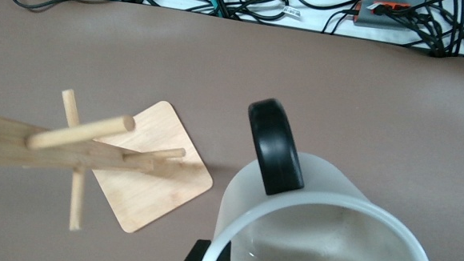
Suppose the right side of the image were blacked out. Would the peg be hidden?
No

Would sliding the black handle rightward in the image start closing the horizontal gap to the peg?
No

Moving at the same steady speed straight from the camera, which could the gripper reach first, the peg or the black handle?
The black handle

